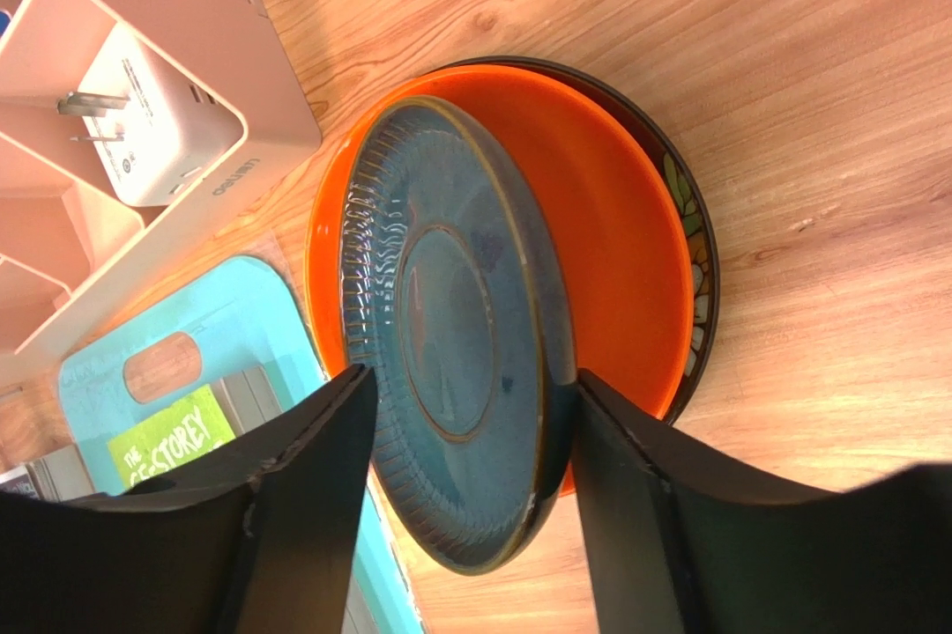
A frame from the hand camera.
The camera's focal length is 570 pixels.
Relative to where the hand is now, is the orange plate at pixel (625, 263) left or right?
right
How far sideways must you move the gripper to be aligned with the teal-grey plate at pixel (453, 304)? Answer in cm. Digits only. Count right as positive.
-0.3
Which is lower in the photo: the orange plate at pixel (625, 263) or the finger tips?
the finger tips
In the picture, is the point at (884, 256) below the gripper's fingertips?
no
